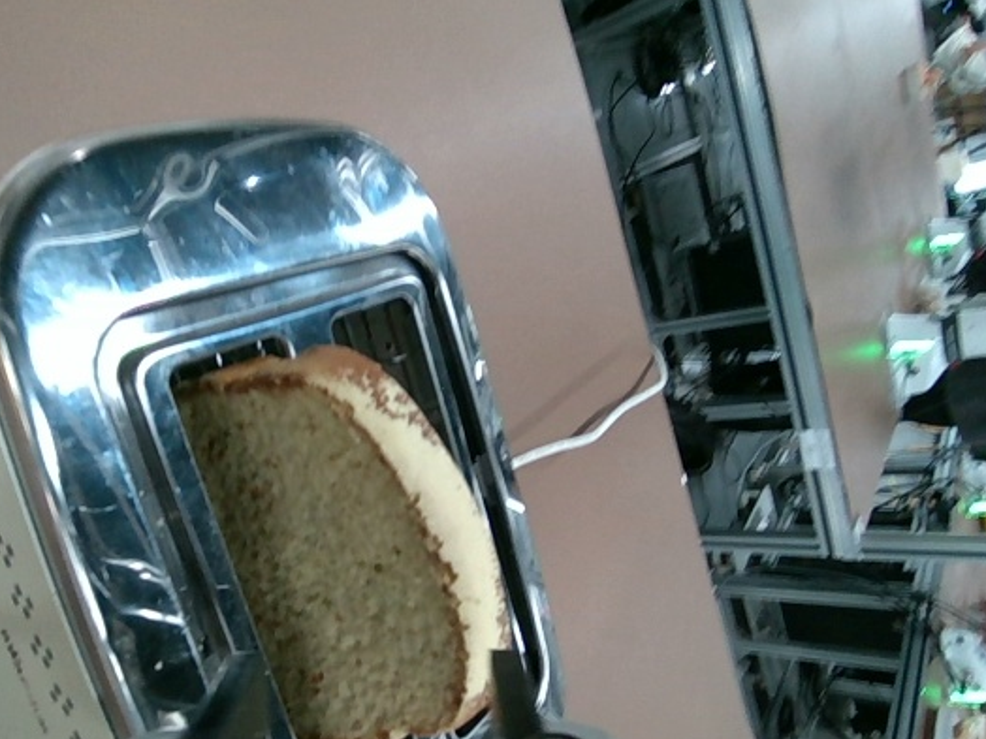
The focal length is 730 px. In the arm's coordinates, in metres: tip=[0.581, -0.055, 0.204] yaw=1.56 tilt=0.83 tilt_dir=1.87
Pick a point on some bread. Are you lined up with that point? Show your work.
Bread: pixel (349, 568)
Spot straight below the gripper: (296, 665)
Error right in the image ≈ 0.001 m
Error up in the image ≈ 0.025 m
Image right, in the arm's axes = (cos(yaw), sin(yaw)) = (cos(1.56), sin(1.56)) = (0.011, 1.000)
Image up, in the arm's axes = (-sin(yaw), cos(yaw)) = (-1.000, 0.011)
Move = error right × image right + error up × image up = 0.001 × (0.011, 1.000) + 0.025 × (-1.000, 0.011) = (-0.025, 0.001) m
Goal = tip + move = (0.581, -0.055) + (-0.025, 0.001) = (0.556, -0.054) m
Distance to move = √((-0.025)² + 0.001²) = 0.025 m
Lined up (within 0.02 m)? 0.025 ≥ 0.02, so no
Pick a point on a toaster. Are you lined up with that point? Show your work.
Toaster: pixel (47, 305)
Spot straight below the gripper: (296, 665)
Error right in the image ≈ -0.064 m
Error up in the image ≈ 0.081 m
Image right, in the arm's axes = (cos(yaw), sin(yaw)) = (cos(1.56), sin(1.56)) = (0.011, 1.000)
Image up, in the arm's axes = (-sin(yaw), cos(yaw)) = (-1.000, 0.011)
Move = error right × image right + error up × image up = -0.064 × (0.011, 1.000) + 0.081 × (-1.000, 0.011) = (-0.082, -0.063) m
Goal = tip + move = (0.581, -0.055) + (-0.082, -0.063) = (0.499, -0.118) m
Distance to move = √((-0.082)² + (-0.063)²) = 0.103 m
Lined up (within 0.02 m)? 0.103 ≥ 0.02, so no
